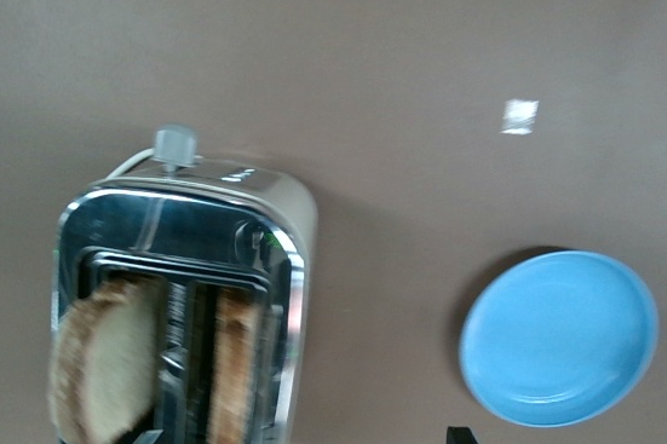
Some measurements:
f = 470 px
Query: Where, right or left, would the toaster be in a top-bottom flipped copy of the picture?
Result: Left.
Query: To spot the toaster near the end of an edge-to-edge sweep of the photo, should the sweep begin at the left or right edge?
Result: Right.
